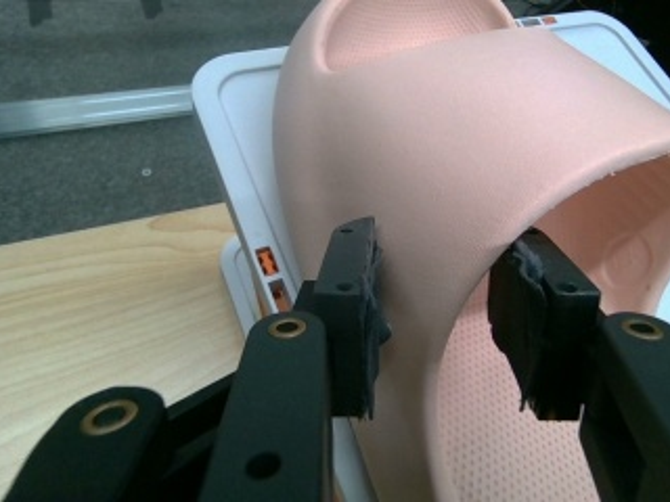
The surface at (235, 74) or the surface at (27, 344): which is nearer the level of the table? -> the surface at (27, 344)
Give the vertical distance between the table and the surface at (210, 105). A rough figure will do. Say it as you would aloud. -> seventeen centimetres
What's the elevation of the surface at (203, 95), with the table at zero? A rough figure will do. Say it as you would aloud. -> seventeen centimetres
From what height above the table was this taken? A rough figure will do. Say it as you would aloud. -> thirty-one centimetres
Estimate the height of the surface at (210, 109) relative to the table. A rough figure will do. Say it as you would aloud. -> seventeen centimetres
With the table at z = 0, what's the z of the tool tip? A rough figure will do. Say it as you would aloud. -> twenty-one centimetres
